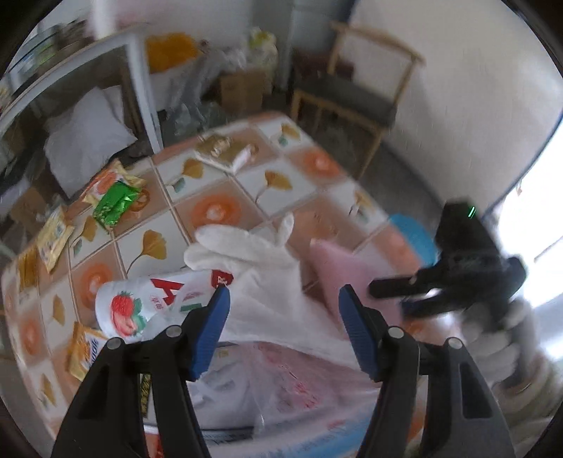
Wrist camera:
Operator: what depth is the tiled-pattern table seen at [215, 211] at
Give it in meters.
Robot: About 0.284 meters.
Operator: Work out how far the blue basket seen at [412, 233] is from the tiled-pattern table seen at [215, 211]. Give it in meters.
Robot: About 0.668 meters.
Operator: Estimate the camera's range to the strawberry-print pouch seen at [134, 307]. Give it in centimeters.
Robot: About 15.3 centimeters.
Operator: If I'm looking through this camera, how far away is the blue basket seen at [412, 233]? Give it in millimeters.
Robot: About 663 millimeters.
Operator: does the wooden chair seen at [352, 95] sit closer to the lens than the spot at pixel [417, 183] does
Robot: Yep.
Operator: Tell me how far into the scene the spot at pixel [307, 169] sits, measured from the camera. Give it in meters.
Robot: About 0.345 meters.
